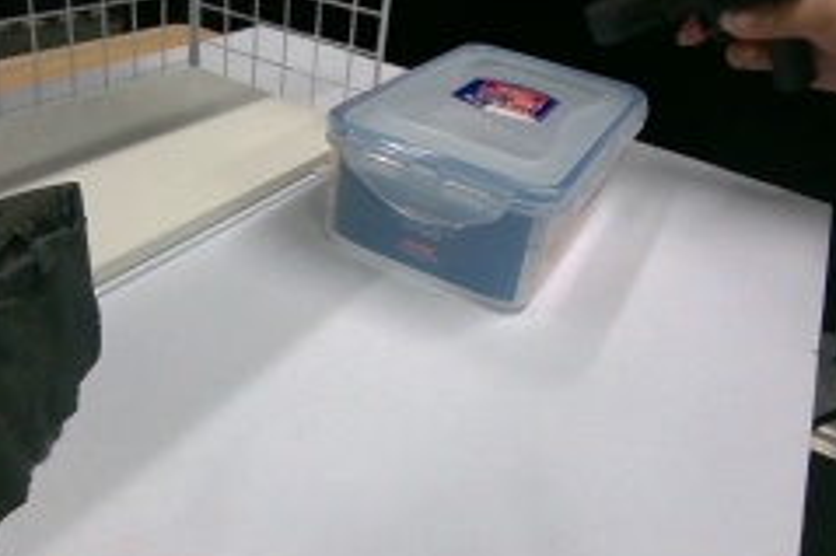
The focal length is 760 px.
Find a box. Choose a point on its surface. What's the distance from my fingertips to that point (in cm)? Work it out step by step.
Where the fingertips would meet: at (464, 232), depth ≈ 11.2 cm
Box: at (484, 169), depth ≈ 33.0 cm
Ahead = object depth - fingertip depth = 33.0 - 11.2 = 21.8 cm
Right of the fingertips ≈ 3.0 cm
Down from the fingertips ≈ -1.4 cm
Total distance = √(ahead² + right² + down²) = √(21.8² + 3.0² + (-1.4)²) = 22.0 cm
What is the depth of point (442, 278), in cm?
36.0
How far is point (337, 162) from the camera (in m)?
0.36
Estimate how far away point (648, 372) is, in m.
0.33
